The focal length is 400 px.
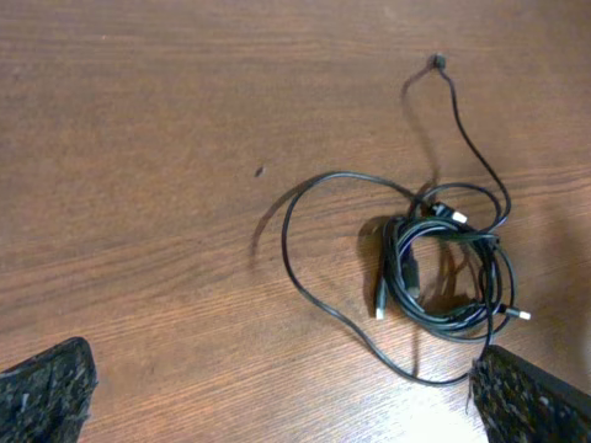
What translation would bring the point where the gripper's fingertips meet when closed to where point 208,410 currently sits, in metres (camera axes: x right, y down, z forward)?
(-0.049, 0.076, 0.136)

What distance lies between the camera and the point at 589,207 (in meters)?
0.422

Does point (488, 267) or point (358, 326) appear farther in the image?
point (488, 267)

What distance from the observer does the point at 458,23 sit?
0.446 meters

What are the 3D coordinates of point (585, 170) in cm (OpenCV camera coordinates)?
(32.1, -5.7, 44.2)

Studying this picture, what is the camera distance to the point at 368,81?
365mm

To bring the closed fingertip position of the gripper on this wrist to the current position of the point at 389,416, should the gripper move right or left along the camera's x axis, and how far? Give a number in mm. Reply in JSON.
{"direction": "right", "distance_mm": 65}

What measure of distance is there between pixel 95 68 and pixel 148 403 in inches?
8.76

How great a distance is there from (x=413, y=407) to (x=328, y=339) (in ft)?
0.257

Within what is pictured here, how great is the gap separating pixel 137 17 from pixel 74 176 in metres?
0.139

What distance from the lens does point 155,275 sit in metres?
0.246

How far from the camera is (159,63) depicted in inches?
11.61

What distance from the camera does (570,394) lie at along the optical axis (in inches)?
2.79

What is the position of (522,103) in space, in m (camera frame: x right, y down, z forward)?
(0.250, -0.130, 0.439)

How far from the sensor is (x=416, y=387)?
0.933 ft

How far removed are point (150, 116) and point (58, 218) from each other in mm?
93

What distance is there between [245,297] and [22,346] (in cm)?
12.5

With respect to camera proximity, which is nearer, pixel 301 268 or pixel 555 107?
pixel 301 268

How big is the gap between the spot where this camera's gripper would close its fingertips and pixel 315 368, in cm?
17.9

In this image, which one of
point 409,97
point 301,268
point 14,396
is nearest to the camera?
point 14,396

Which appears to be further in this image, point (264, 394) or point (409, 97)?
point (409, 97)

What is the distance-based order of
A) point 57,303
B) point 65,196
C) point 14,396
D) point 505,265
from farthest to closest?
point 505,265 > point 65,196 > point 57,303 > point 14,396

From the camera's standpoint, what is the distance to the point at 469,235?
0.317m

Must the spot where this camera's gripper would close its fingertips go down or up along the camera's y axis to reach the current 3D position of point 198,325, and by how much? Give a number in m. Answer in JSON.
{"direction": "down", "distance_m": 0.030}

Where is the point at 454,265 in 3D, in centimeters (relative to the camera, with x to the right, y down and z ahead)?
(13.2, 3.6, 33.2)

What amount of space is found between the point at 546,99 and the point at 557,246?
0.186 metres

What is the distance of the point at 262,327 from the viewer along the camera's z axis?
259 mm
